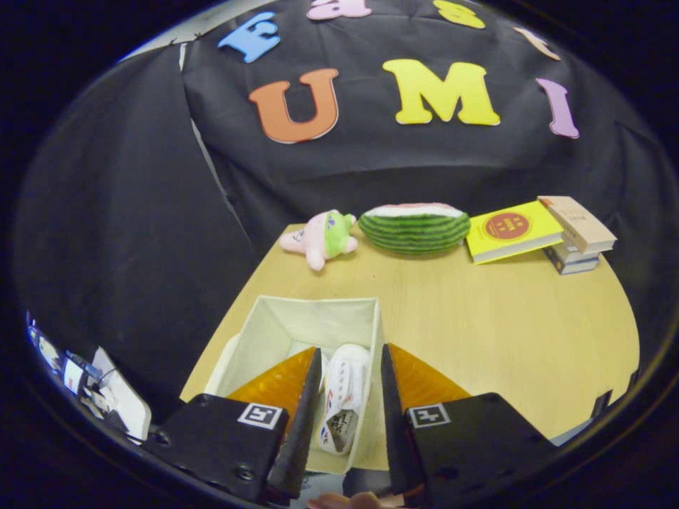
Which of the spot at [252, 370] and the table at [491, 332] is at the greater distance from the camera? The table at [491, 332].
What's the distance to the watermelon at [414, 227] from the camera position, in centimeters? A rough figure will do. 53 cm.
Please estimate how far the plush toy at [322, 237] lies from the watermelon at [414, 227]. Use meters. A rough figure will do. 0.24 m.
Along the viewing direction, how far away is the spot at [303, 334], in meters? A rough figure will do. 0.39 m.
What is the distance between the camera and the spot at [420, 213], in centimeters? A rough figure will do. 51 cm.
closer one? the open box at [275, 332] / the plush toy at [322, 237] The open box.
